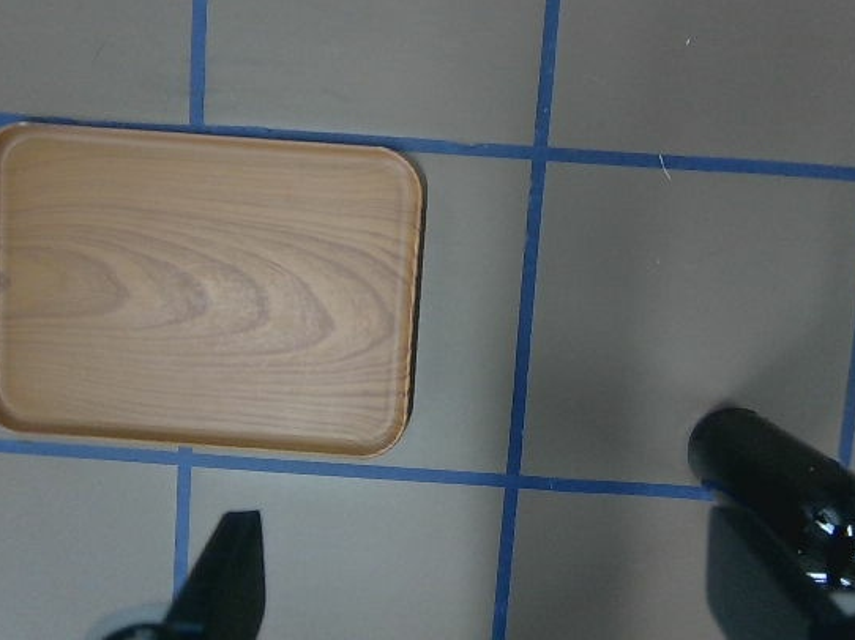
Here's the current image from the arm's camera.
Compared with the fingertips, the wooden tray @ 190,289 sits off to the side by 18 cm to the left.
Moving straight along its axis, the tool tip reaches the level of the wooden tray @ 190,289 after 37 cm.
